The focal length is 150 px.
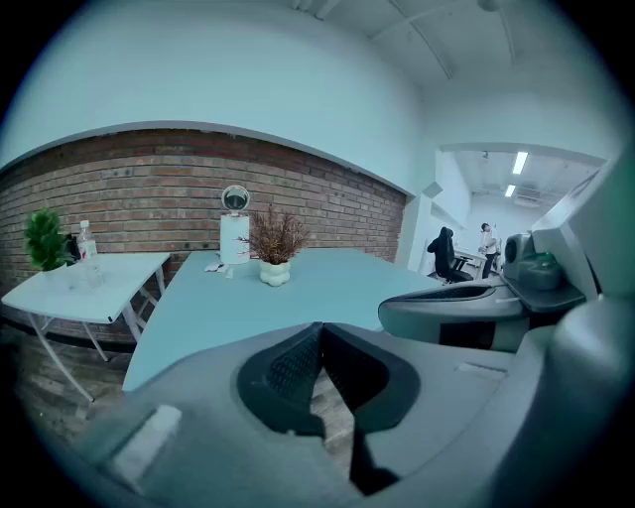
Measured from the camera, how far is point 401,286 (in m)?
0.596

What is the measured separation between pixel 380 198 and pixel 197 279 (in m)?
1.563

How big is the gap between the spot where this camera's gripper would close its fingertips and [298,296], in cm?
36.0

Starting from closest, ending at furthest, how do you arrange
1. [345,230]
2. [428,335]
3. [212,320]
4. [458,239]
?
1. [428,335]
2. [212,320]
3. [345,230]
4. [458,239]

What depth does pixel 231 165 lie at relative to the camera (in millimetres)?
695

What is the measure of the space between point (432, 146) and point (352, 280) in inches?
78.26

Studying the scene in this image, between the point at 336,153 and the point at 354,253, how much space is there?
2.348 feet

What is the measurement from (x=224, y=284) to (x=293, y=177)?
0.763 m

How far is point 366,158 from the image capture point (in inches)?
40.37

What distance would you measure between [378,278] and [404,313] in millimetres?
613

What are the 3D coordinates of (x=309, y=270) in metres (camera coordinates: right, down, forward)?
(-0.045, 0.086, 0.669)

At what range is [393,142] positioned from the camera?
1.157 m

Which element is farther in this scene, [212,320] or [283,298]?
[283,298]

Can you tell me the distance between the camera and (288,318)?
1.130 ft

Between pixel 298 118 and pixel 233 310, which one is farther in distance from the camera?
pixel 298 118

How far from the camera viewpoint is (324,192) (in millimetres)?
1059

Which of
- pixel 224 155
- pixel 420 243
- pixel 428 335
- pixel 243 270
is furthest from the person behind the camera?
pixel 420 243

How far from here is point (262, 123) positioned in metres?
0.602

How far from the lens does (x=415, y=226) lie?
5.354 feet

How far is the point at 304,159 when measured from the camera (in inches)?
35.74

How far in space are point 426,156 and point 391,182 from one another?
810 mm

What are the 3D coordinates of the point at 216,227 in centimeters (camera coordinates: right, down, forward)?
(-57.5, -13.3, 74.2)

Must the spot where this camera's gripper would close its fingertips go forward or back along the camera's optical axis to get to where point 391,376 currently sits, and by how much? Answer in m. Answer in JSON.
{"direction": "back", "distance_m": 0.065}

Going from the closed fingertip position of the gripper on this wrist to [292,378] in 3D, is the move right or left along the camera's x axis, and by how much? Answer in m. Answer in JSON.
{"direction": "left", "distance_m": 0.023}

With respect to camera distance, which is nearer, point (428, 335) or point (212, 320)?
point (428, 335)

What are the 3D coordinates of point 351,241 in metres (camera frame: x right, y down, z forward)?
(0.295, -0.088, 1.330)

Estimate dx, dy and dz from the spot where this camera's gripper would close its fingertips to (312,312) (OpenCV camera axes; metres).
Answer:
(-0.027, 0.110, 0.274)
